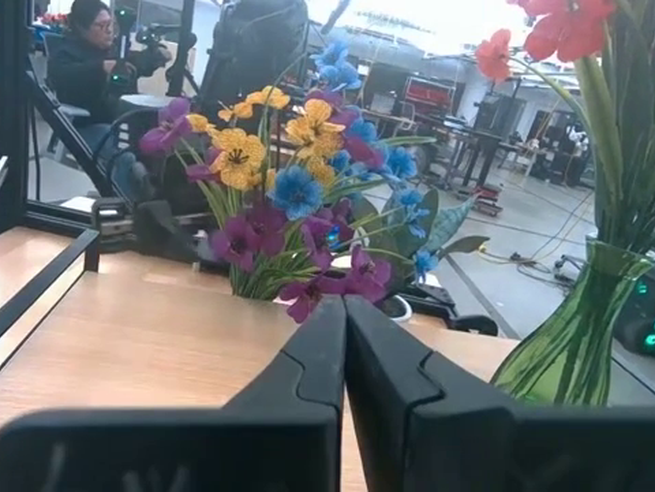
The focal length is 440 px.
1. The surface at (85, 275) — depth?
13 inches.
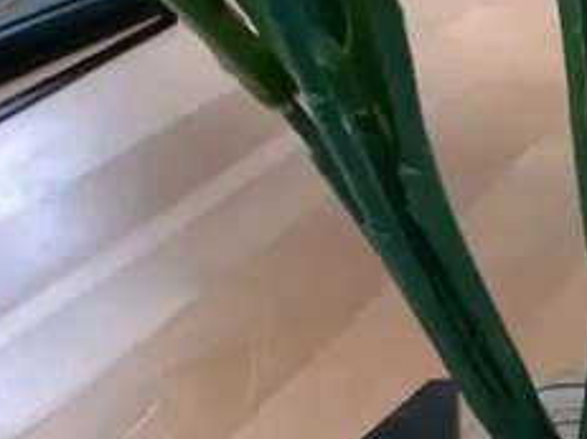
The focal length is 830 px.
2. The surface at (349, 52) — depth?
3 inches.
